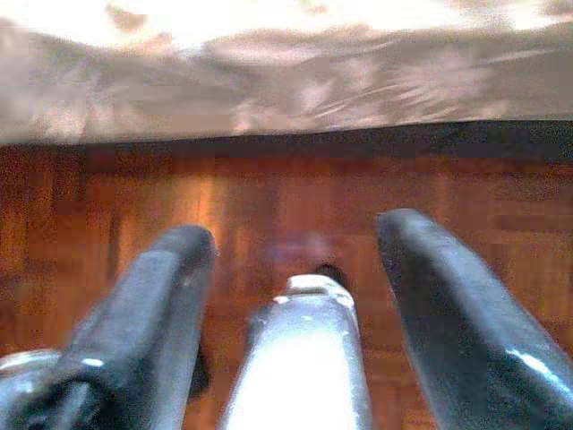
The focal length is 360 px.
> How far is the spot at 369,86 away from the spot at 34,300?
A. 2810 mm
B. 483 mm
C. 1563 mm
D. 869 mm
D. 869 mm
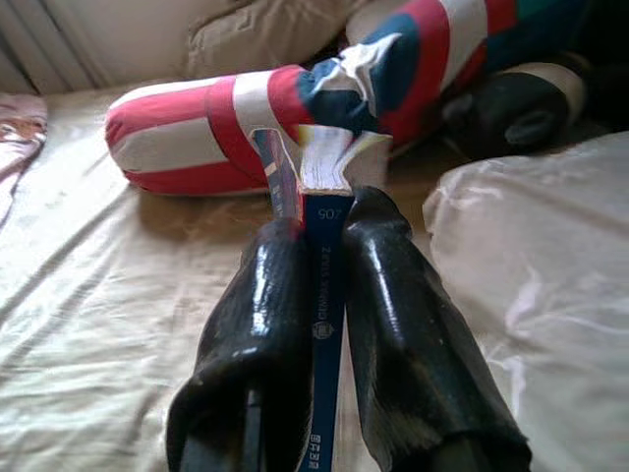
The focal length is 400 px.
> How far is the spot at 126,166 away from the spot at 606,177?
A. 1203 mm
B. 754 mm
B. 754 mm
